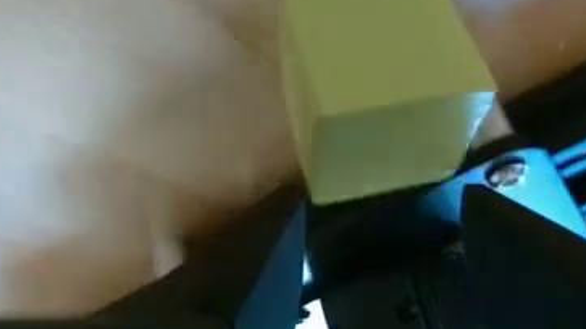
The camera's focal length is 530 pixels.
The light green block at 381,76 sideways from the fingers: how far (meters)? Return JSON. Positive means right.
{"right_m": -0.003}
